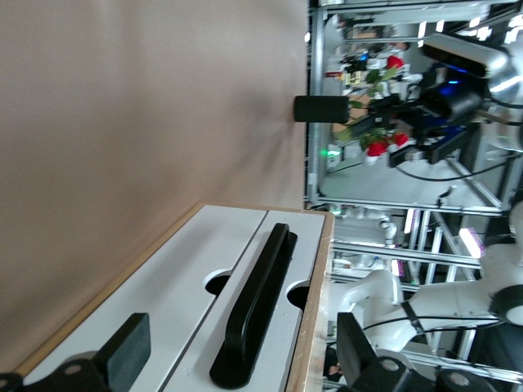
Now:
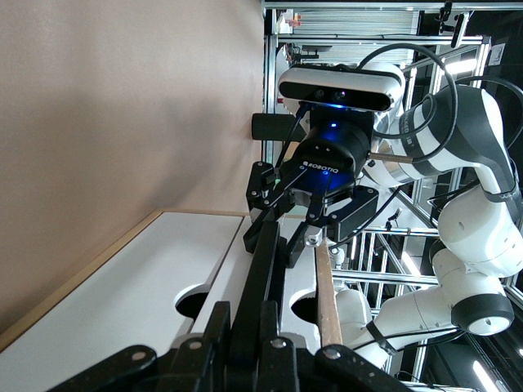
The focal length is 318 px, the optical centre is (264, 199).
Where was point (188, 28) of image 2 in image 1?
[224, 39]
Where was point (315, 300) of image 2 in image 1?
[308, 288]
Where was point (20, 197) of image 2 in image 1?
[100, 208]
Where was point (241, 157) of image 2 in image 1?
[282, 141]
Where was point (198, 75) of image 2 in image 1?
[236, 77]
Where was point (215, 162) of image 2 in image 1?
[254, 152]
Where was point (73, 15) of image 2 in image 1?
[129, 68]
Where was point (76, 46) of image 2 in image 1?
[132, 90]
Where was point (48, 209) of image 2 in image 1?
[118, 214]
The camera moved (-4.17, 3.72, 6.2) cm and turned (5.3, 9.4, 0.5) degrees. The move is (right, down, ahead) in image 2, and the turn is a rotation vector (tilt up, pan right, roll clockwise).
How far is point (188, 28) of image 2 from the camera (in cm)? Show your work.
In image 1: (224, 39)
Lens distortion: small
Corrected for the turn = (224, 39) rotated by (-5.3, -9.4, -0.5) degrees = (171, 70)
Parallax in y = 70 − 28 = 42 px
Pixels from centre = 70 − 199 = -129 px
Depth = (focal length × move down − pixels from centre × move ahead) ÷ parallax = (318 × 3.72 − (-129) × 6.2) ÷ 42 = (1182.96 − (-799.8)) ÷ 42 = 1982.76 ÷ 42 = 47.2 cm
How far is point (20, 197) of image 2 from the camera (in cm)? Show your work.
In image 1: (100, 208)
Lens distortion: small
Corrected for the turn = (100, 208) rotated by (-5.3, -9.4, -0.5) degrees = (26, 242)
Parallax in y = 242 − 197 = 45 px
Pixels from centre = 242 − 199 = 43 px
Depth = (focal length × move down − pixels from centre × move ahead) ÷ parallax = (318 × 3.72 − 43 × 6.2) ÷ 45 = (1182.96 − 266.6) ÷ 45 = 916.36 ÷ 45 = 20.4 cm
